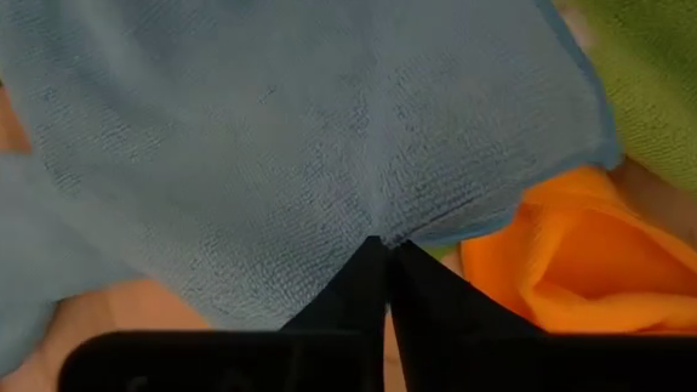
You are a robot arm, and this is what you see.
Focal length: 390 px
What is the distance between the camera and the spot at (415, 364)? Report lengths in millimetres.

The camera is 79 mm from the spot at (415, 364).

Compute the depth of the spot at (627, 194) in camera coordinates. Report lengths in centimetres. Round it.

Estimated at 18 cm.

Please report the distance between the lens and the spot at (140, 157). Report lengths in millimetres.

149 mm.

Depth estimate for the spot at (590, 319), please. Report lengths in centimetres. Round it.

I'd estimate 18 cm.

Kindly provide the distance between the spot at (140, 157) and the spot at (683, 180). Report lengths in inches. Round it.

About 8 in.

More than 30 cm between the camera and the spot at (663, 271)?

No

